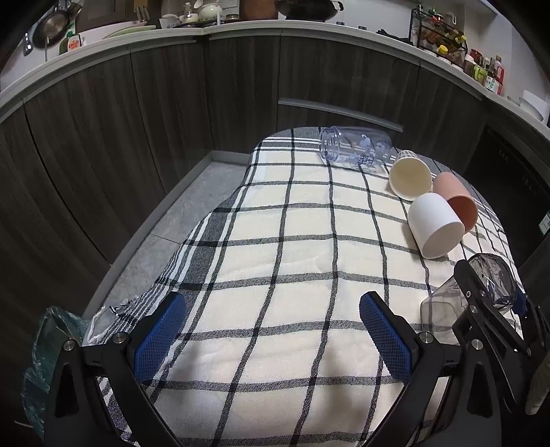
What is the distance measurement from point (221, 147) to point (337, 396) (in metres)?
1.244

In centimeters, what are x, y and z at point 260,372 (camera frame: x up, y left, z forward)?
(-11.0, 1.0, 14.2)

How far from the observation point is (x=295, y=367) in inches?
5.73

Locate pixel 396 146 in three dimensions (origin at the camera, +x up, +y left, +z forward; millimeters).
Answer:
(418, -597, 825)

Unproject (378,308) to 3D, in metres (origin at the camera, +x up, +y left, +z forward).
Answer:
(-0.036, -0.051, 0.088)

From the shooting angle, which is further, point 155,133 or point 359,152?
point 155,133

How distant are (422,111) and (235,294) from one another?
3.396 feet

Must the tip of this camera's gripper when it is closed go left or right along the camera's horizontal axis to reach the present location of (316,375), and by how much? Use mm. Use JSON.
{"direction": "right", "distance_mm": 35}

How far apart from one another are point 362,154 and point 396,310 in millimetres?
251

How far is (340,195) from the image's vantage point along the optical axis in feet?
0.948

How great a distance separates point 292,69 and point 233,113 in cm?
39.0

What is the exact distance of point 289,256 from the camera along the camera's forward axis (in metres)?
0.218

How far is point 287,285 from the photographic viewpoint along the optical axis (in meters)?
0.196

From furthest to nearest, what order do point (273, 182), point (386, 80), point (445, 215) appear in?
point (386, 80)
point (273, 182)
point (445, 215)

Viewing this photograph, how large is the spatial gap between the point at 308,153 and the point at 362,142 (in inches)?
4.16

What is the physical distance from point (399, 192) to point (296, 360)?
29.7cm

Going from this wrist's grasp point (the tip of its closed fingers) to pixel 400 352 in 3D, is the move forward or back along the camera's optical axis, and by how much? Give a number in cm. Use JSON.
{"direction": "back", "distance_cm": 6.9}

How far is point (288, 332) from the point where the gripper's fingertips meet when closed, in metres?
0.062

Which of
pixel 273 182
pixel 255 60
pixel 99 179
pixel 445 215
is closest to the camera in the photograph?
pixel 445 215

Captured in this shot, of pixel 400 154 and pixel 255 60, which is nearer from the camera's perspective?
pixel 400 154

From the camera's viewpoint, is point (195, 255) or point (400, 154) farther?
point (400, 154)

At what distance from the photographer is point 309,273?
0.205 metres

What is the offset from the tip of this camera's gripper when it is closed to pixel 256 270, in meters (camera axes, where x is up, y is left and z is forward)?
(-0.001, 0.016, 0.075)

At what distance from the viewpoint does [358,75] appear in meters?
0.645

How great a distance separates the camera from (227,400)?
0.124 metres

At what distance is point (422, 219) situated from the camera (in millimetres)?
208

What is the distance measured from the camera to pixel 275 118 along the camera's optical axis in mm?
924
